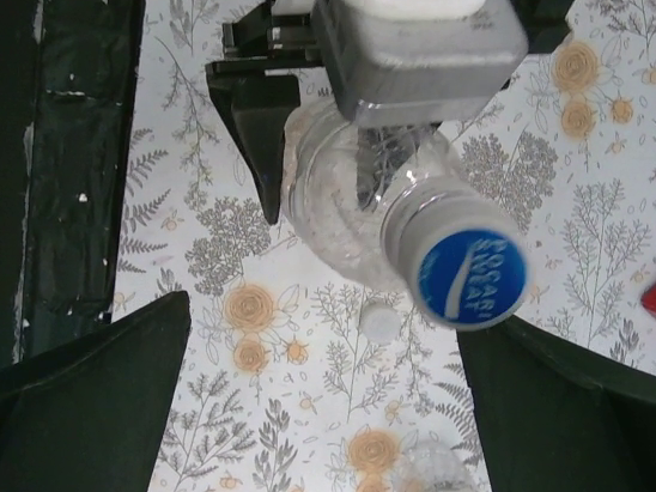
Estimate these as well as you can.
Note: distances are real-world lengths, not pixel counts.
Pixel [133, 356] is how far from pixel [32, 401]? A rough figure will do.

Looks like 4cm.

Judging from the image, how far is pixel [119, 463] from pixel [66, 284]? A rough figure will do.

Best guess: 32cm.

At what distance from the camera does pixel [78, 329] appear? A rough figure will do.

About 38cm from the camera.

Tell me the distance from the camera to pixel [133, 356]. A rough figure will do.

Roughly 11cm.

